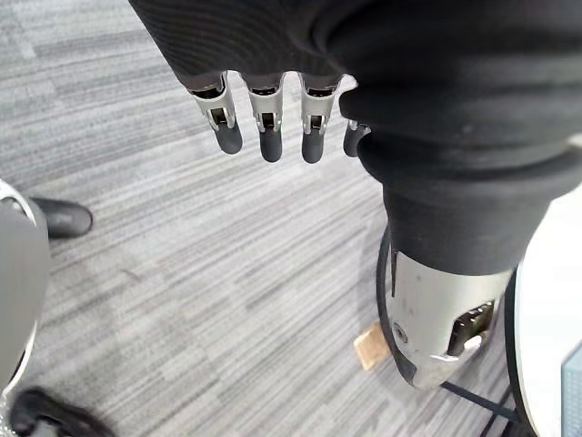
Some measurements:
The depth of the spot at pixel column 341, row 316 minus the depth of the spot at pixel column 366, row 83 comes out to 28 inches.
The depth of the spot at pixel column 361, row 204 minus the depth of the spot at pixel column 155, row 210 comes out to 11 inches.
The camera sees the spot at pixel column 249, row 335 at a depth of 25 inches.
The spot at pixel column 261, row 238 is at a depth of 26 inches.
